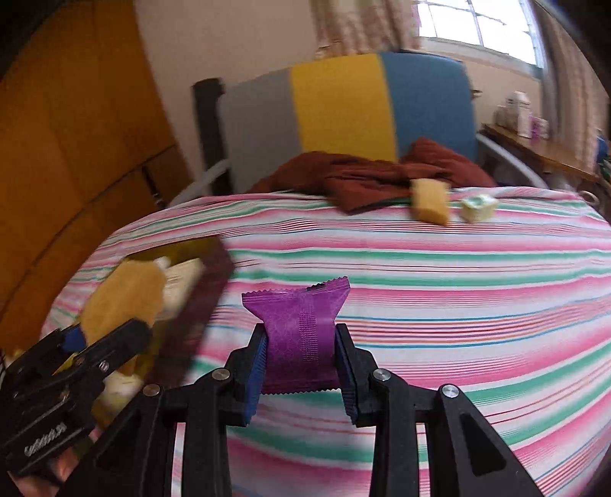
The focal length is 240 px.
Is the purple sachet at pixel (300,328) farther from the camera than the striped bedcover at pixel (458,290)? Write 1 for yes and 0 for no. -> 0
Need the closer of the spot at pixel (346,114) and the box at pixel (199,290) to the camera. -> box at pixel (199,290)
What distance is the spot at pixel (100,246) from the camera at? Report lengths in cm. -> 68.2
How much extra depth does the spot at pixel (201,189) have over the spot at pixel (147,419)? Report lengths in cm. -> 80.4
How far does the spot at pixel (442,150) lie from the point of view of this shot? Report lengths in cm. -> 51.2
